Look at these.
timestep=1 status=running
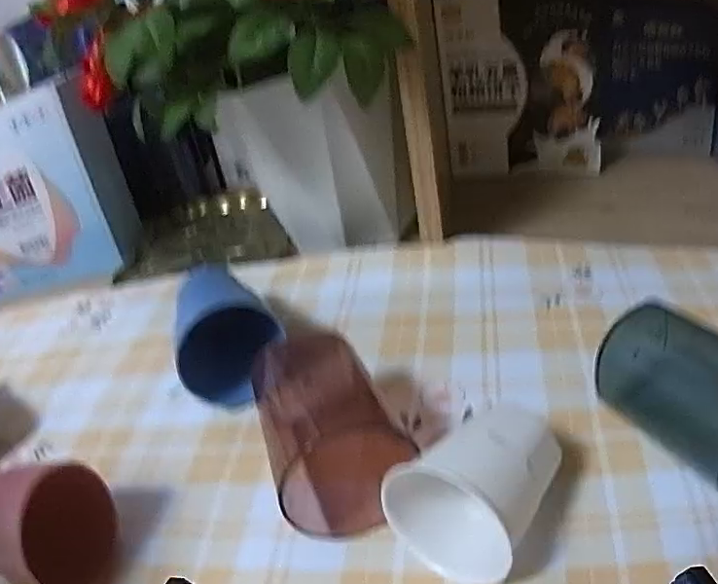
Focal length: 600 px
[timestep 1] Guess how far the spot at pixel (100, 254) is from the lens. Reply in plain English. 66.1 cm.
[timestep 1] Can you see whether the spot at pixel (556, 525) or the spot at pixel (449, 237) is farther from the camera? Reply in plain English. The farther one is the spot at pixel (449, 237).
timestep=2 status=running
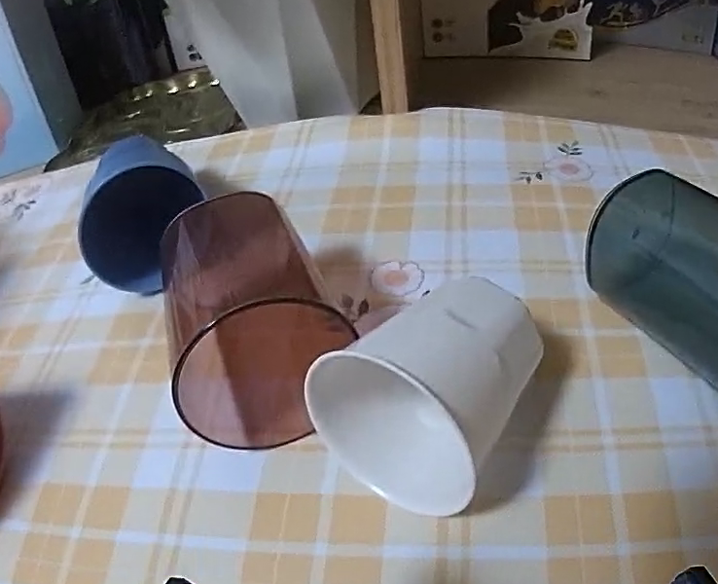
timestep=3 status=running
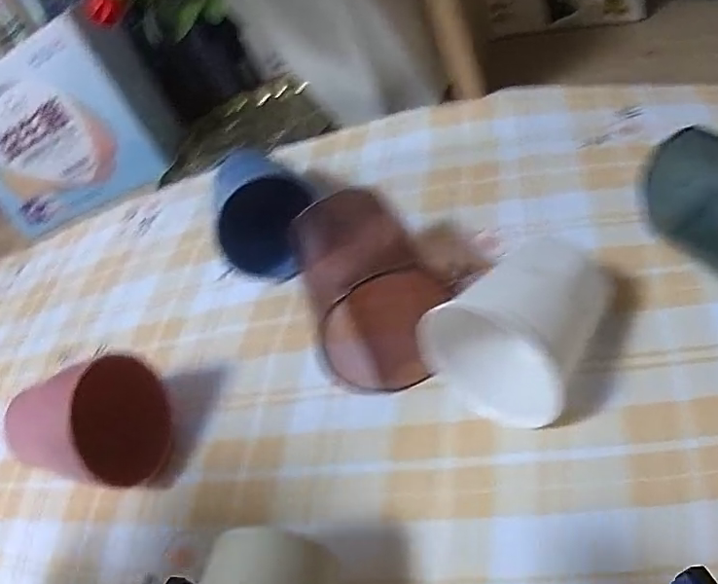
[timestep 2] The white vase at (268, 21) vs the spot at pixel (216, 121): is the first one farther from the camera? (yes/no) No
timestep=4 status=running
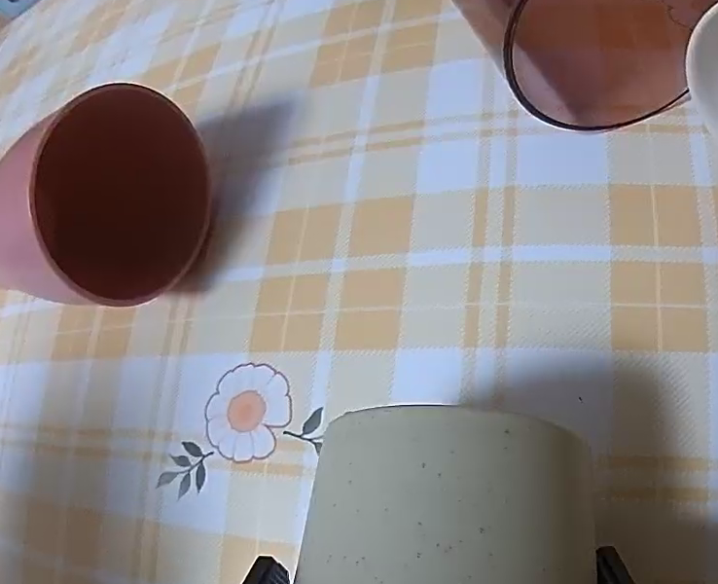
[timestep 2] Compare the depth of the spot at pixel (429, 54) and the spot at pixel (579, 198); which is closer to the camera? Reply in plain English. The spot at pixel (579, 198) is closest.
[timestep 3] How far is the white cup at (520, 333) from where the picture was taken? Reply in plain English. The depth is 21.6 cm.
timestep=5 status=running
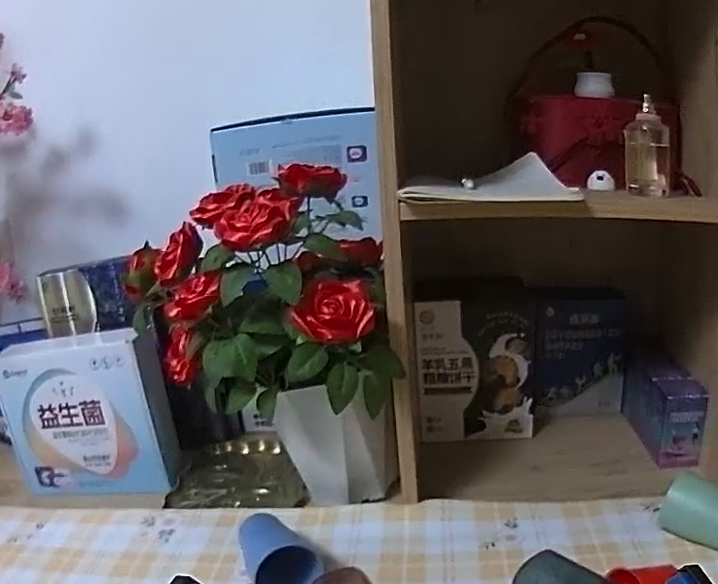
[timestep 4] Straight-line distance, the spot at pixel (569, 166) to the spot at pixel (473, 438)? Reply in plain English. 10.3 cm or so.
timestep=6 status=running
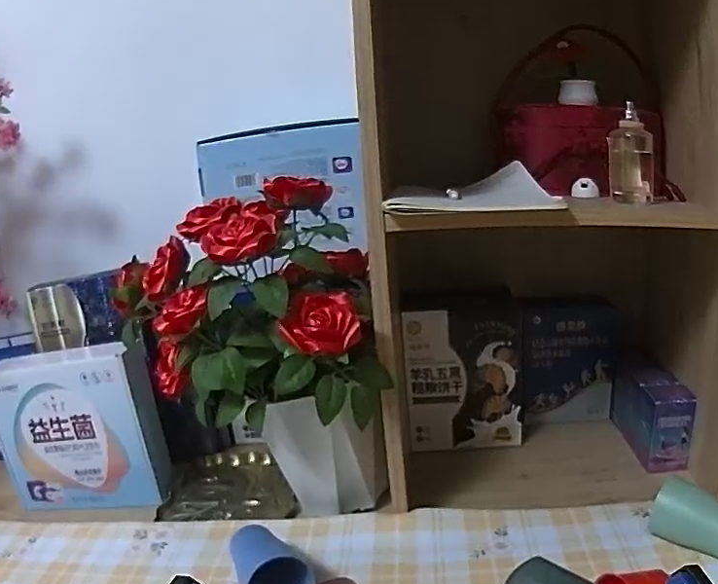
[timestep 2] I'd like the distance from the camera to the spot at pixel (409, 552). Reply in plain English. Estimated at 18.9 cm.
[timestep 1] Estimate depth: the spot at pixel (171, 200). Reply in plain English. The spot at pixel (171, 200) sits about 76.9 cm away.
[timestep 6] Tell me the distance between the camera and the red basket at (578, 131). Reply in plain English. Around 76.2 cm.
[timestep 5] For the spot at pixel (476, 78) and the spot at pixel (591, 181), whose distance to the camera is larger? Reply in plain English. The spot at pixel (476, 78) sits farther back.
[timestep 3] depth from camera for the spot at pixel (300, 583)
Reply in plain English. It's about 18.8 cm away.
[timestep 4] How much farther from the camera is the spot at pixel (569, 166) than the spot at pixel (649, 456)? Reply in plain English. By about 3.9 cm.
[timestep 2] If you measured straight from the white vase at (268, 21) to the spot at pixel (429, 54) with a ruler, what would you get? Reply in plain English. Roughly 24.1 cm in a straight line.
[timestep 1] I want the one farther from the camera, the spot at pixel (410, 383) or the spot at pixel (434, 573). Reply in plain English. The farther one is the spot at pixel (410, 383).
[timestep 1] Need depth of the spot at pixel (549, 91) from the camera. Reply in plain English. It's about 61.4 cm away.
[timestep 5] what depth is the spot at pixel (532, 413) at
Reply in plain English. I'd say 87.4 cm.
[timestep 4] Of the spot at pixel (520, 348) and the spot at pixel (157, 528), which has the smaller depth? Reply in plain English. The spot at pixel (520, 348) is in front.
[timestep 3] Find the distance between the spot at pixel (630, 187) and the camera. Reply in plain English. About 34.1 cm from the camera.
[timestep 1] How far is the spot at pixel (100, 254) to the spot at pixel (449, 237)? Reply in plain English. The distance is about 40.5 cm.
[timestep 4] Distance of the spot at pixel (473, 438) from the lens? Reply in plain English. The depth is 9.2 cm.
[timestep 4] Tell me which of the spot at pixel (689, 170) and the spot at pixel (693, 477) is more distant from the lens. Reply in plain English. That would be the spot at pixel (689, 170).
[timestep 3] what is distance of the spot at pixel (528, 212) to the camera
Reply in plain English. I'd estimate 35.4 cm.
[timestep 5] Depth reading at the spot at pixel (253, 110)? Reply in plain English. Depth: 97.6 cm.
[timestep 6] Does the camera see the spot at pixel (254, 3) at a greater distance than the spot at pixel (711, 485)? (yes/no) Yes
